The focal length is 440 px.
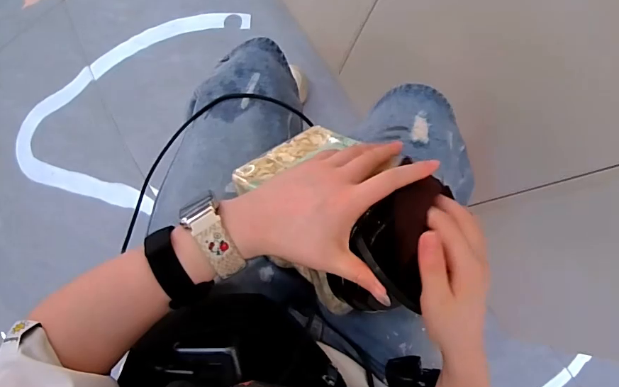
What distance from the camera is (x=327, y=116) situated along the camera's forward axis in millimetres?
1039

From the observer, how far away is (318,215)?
31.6cm

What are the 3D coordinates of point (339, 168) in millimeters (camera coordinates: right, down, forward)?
(23, -19, 338)

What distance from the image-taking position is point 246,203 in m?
0.315

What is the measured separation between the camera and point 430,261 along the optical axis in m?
0.293

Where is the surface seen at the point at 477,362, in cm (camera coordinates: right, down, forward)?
(12.6, 13.6, 30.7)

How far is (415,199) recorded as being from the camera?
323 mm

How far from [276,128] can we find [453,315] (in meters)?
0.312

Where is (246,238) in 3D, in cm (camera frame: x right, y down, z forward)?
(-4.5, 3.1, 30.6)

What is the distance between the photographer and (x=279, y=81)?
0.541 m

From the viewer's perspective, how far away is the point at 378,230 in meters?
0.336

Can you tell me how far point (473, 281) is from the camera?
0.298 m

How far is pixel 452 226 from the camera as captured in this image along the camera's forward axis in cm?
31.0
